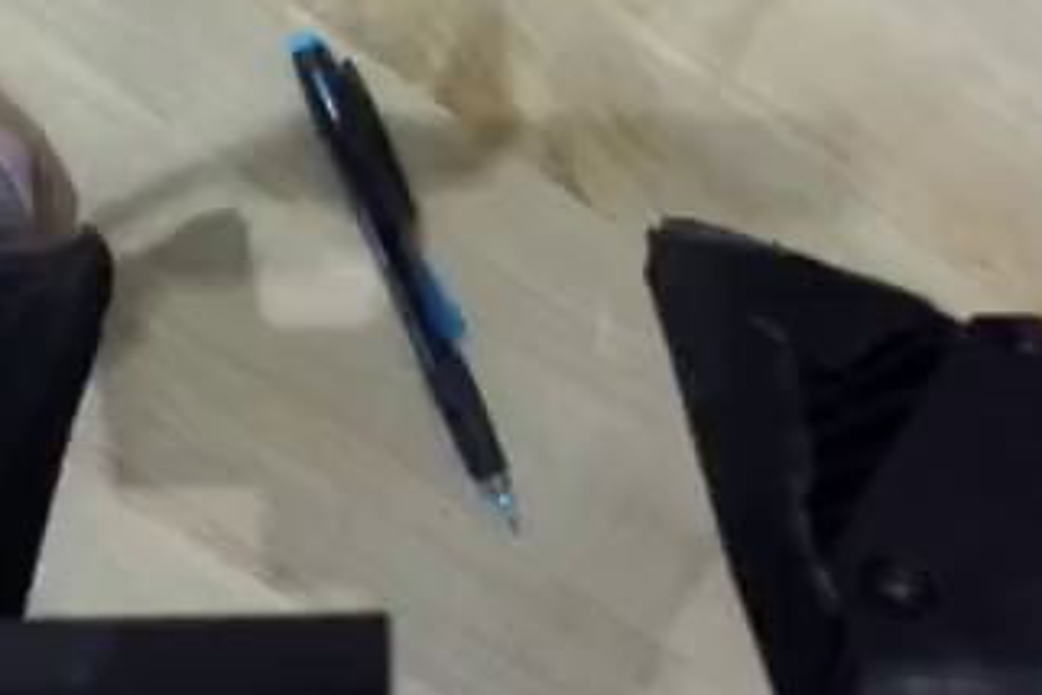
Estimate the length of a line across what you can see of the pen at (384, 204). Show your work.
Physical span ≈ 14.1 cm
Opposite edges: (311, 37), (515, 505)
Span in the image = √((515 − 311)² + (505 − 37)²) = 511 px
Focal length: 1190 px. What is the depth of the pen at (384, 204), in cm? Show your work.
Distance from the camera = focal length × physical span / span in the image = 1190 × 14.1 / 511 = 32.8 cm
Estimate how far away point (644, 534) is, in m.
0.335
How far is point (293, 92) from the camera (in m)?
0.325
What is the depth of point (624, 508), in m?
0.334
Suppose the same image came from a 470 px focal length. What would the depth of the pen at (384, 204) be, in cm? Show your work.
Distance from the camera = focal length × physical span / span in the image = 470 × 14.1 / 511 = 13.0 cm
